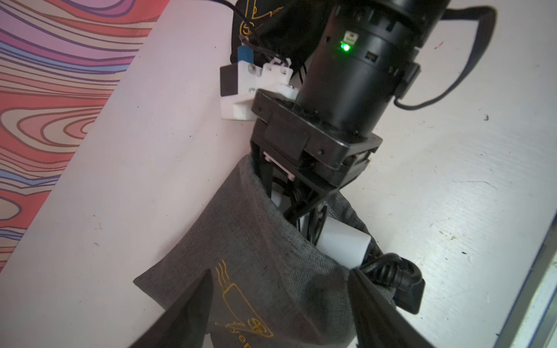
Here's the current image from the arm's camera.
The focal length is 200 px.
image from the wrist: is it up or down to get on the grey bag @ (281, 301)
down

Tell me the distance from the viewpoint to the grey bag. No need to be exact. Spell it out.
fourteen centimetres

